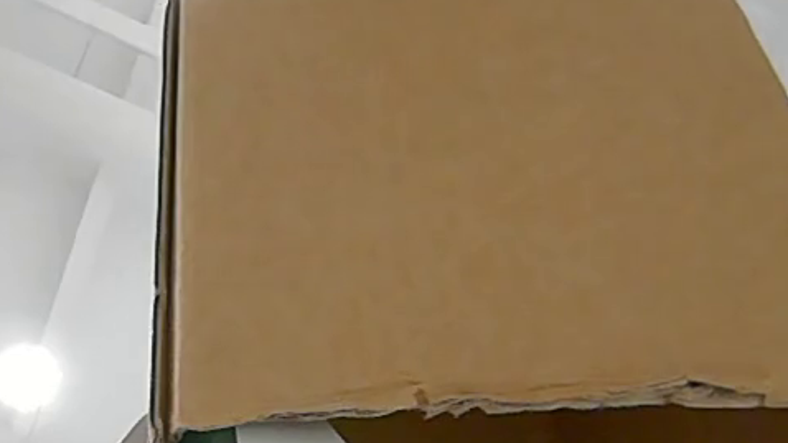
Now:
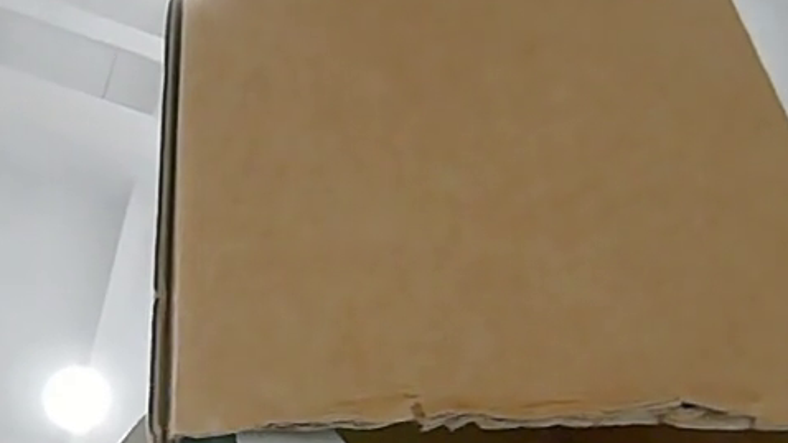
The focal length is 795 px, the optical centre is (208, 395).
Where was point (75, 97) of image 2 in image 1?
[46, 72]
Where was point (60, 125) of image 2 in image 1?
[29, 98]
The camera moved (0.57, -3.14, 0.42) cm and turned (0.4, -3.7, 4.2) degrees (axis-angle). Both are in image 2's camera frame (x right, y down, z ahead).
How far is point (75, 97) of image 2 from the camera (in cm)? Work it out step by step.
Match in image 1: (46, 72)
Lens distortion: small
With the camera's turn undone = (46, 72) rotated by (-0.4, 3.7, -4.2) degrees = (77, 93)
Disparity in y = 93 - 97 = -4 px, too small to triangulate
Estimated depth ~ 365.9 cm
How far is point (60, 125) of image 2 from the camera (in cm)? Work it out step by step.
Match in image 1: (29, 98)
Lens distortion: small
With the camera's turn undone = (29, 98) rotated by (-0.4, 3.7, -4.2) degrees = (62, 120)
Disparity in y = 120 - 125 = -5 px, too small to triangulate
Estimated depth ~ 366.6 cm
